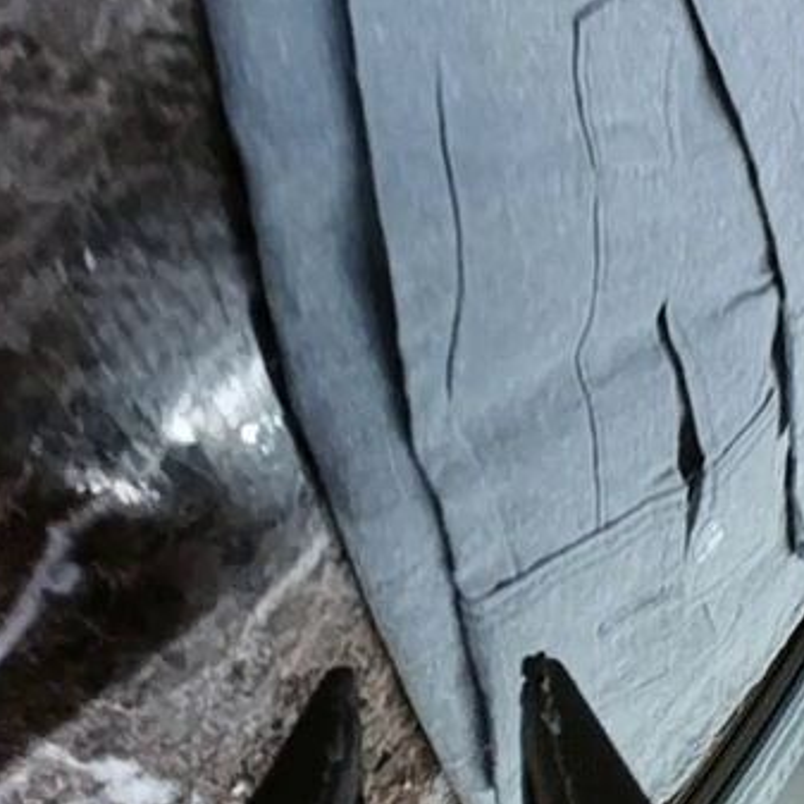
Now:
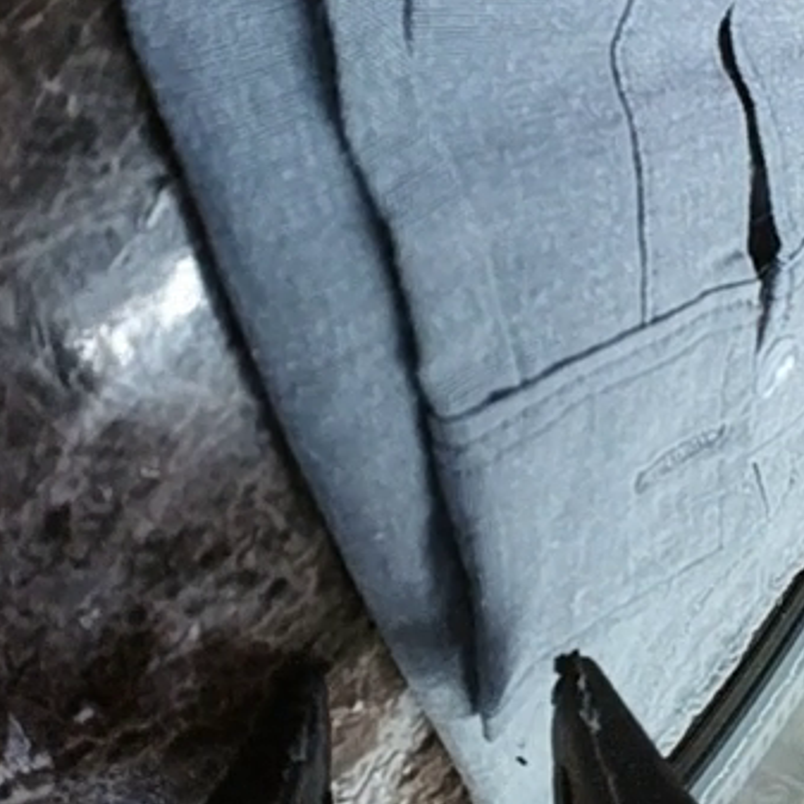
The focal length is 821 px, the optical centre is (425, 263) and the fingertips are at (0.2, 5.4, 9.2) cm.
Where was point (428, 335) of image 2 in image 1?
[460, 555]
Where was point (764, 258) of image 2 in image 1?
[692, 468]
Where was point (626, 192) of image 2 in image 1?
[585, 448]
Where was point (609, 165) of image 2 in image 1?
[573, 435]
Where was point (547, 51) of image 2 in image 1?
[533, 373]
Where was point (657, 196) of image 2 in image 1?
[607, 447]
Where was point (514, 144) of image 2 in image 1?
[510, 436]
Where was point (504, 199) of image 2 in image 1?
[505, 470]
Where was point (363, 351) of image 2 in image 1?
[421, 565]
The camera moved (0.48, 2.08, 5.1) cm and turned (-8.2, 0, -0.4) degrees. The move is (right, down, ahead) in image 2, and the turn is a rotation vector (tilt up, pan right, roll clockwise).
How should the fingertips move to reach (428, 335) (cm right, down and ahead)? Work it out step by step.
Match in image 1: (460, 555)
Lens distortion: too large to triangulate
Estimated depth ~ 7.8 cm
Right of the camera = (x - centre x) * depth / focal length = (428 - 425) * 7.8 / 821 = 0.0 cm
Down from the camera = (y - centre y) * depth / focal length = (335 - 263) * 7.8 / 821 = 0.7 cm
From the fingertips = (right, down, depth) - fingertips = (0.0, 0.7, 7.8) - (0.2, 5.4, 9.2) = (-0.2, -4.7, -1.4) cm
Would closing now pinch that exact spot? no
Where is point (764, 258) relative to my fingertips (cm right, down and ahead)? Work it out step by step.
Match in image 1: (692, 468)
Lens distortion: too large to triangulate
Estimated depth ~ 11.8 cm
Right of the camera ~ 5.2 cm
Down from the camera ~ -0.1 cm
From the fingertips = (right, down, depth) - fingertips = (5.2, -0.1, 11.8) - (0.2, 5.4, 9.2) = (5.0, -5.5, 2.6) cm
Would closing now pinch that exact spot? no
